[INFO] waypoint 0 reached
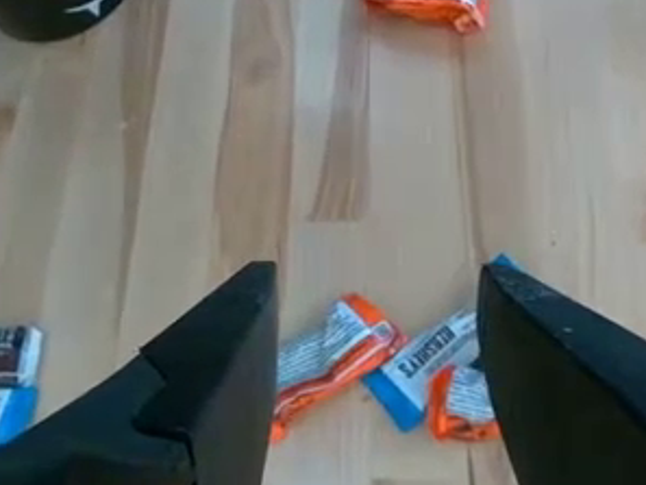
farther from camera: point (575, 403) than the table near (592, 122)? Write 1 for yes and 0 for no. 0
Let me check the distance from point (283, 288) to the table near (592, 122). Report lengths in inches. Approx. 7.5 inches
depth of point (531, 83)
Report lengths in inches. Approx. 15.5 inches
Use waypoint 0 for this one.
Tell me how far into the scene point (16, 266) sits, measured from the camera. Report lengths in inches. Approx. 15.6 inches
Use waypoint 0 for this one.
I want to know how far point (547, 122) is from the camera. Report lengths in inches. Approx. 15.1 inches
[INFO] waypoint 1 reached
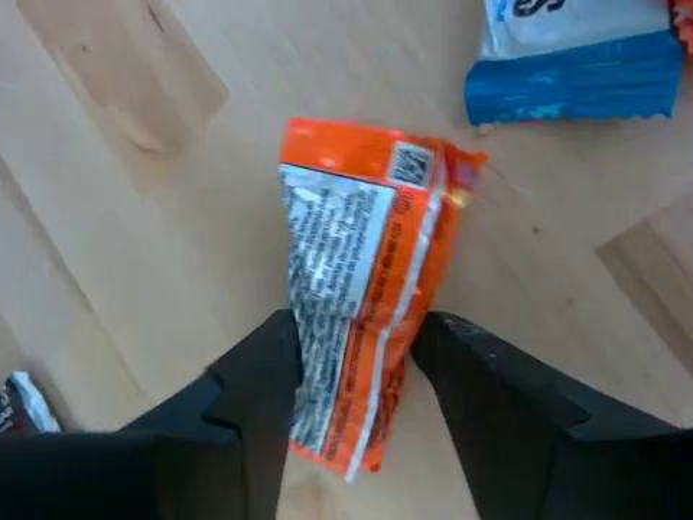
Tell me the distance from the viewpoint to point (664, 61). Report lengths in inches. Approx. 2.9 inches
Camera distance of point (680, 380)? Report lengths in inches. Approx. 3.5 inches
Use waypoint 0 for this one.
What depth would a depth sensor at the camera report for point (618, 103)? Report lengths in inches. Approx. 15.0 inches
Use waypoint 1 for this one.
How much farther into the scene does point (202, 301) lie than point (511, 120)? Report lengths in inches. Approx. 1.6 inches
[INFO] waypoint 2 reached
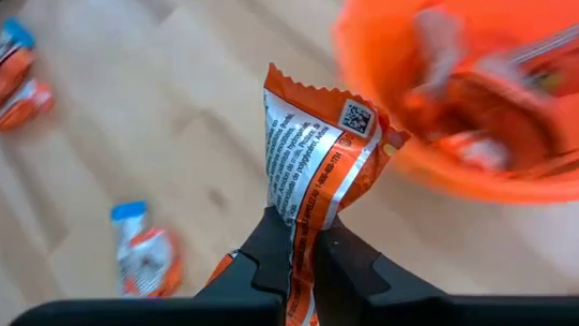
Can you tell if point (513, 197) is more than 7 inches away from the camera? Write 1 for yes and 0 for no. 0
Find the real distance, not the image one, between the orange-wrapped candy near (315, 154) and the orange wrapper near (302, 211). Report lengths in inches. Approx. 0.6 inches
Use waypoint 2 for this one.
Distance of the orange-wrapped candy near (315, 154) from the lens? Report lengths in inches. Approx. 3.4 inches
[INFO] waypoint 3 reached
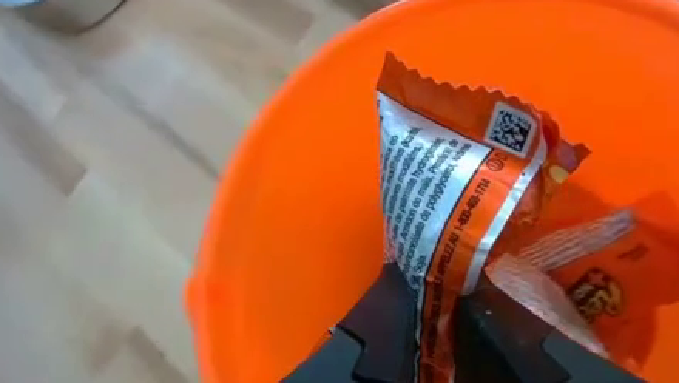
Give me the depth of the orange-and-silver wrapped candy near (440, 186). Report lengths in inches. Approx. 3.4 inches
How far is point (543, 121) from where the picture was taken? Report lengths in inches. Approx. 3.4 inches
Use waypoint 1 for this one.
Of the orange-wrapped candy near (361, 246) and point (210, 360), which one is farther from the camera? Point (210, 360)
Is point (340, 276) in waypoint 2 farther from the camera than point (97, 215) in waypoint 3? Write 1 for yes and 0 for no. 0
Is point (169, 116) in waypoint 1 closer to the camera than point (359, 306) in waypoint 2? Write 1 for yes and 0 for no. 0
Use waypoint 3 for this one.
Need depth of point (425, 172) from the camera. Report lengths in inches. Approx. 3.5 inches
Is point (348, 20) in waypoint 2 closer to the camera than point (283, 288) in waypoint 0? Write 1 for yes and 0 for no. 1
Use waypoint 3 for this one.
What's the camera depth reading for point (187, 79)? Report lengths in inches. Approx. 12.3 inches
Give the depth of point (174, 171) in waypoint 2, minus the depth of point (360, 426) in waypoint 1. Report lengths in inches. 7.9 inches
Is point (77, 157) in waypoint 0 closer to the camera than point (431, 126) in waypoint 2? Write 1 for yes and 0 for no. 0
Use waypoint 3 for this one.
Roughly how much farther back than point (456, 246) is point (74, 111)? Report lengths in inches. Approx. 10.2 inches
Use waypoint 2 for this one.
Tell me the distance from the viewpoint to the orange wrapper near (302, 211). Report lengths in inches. Approx. 3.4 inches
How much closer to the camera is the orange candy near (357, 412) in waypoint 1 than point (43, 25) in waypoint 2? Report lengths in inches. 10.6 inches
